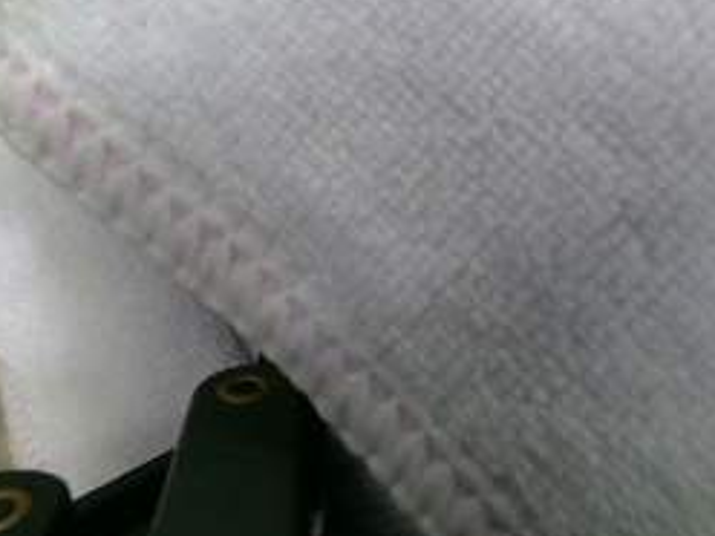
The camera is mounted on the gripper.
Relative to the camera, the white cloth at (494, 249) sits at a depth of 6 centimeters.
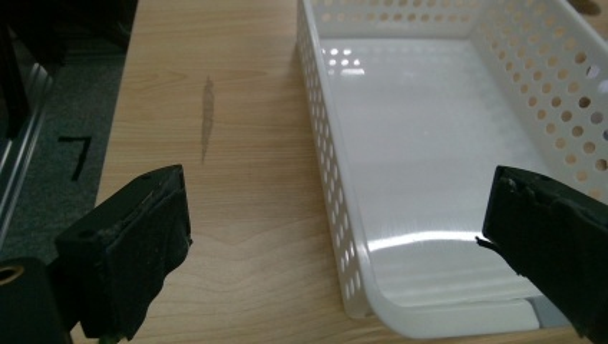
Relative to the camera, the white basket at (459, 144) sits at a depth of 26 centimeters.
